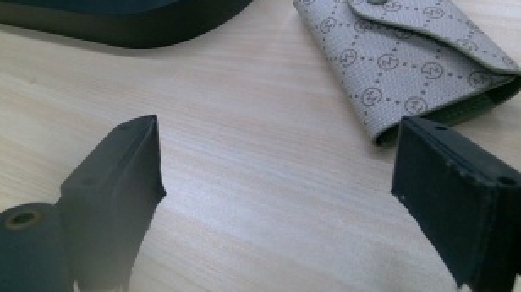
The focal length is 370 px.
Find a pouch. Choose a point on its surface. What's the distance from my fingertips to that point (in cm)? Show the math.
Where the fingertips would meet: pixel (273, 137), depth ≈ 11.2 cm
Pouch: pixel (401, 41), depth ≈ 16.3 cm
Ahead = object depth - fingertip depth = 16.3 - 11.2 = 5.1 cm
Right of the fingertips ≈ 6.1 cm
Down from the fingertips ≈ -4.0 cm
Straight-line distance = √(ahead² + right² + down²) = √(5.1² + 6.1² + (-4.0)²) = 8.9 cm
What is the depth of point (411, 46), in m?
0.16
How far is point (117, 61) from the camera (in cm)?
24.1
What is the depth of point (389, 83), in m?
0.15
